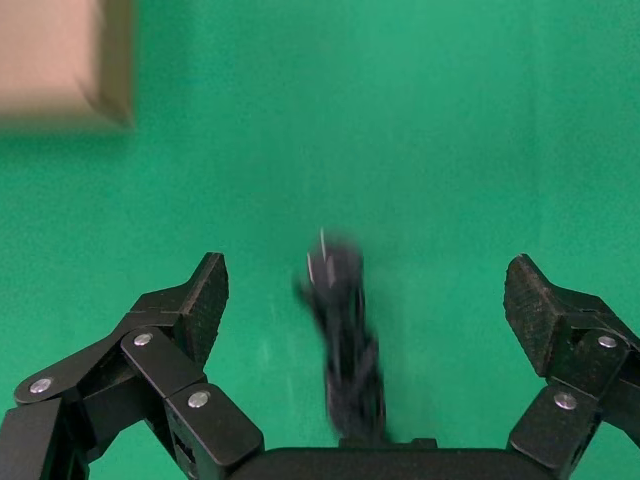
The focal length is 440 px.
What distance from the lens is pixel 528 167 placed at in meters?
0.284

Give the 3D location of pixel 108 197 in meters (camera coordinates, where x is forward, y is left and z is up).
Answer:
(0.316, 0.150, 0.030)

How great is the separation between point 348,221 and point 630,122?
198 mm

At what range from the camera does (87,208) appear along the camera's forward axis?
1.042 feet

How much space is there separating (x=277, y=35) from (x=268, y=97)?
4.4 cm

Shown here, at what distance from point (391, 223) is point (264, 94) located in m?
0.125

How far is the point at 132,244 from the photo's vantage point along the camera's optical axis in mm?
313

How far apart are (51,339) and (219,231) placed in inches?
5.73

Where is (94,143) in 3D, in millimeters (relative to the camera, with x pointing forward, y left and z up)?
(317, 160, 69)

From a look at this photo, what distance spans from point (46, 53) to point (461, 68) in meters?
0.294

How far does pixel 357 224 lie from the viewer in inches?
11.65

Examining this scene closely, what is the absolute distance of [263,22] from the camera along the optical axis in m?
0.305

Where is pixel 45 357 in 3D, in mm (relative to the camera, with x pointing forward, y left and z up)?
(318, 196, -84)

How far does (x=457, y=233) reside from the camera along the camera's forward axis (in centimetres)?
29.0

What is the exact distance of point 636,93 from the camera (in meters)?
0.277

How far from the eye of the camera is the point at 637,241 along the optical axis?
0.901 ft

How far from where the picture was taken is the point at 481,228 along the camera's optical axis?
0.944 ft

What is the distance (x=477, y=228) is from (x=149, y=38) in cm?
26.6
